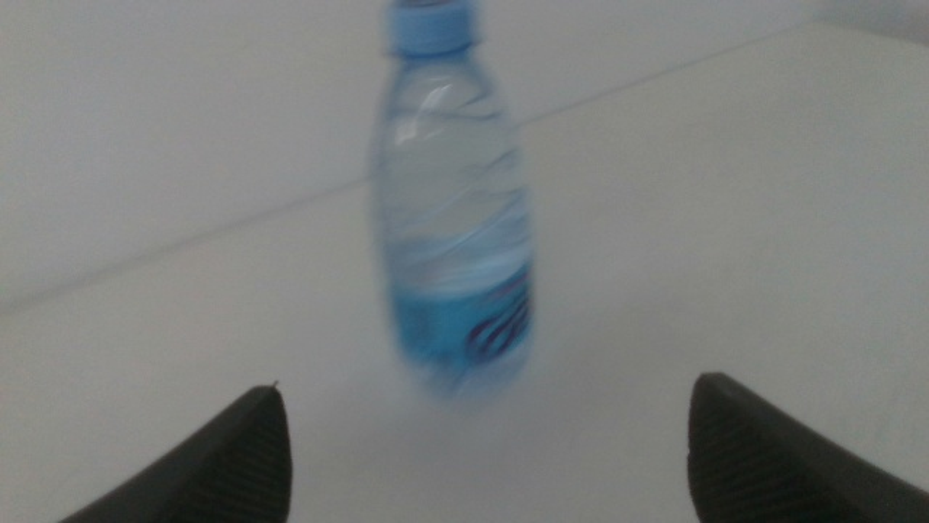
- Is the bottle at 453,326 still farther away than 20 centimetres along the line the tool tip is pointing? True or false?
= false
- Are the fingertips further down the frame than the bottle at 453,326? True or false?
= true
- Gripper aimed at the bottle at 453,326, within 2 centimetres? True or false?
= false
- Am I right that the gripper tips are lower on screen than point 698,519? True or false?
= false
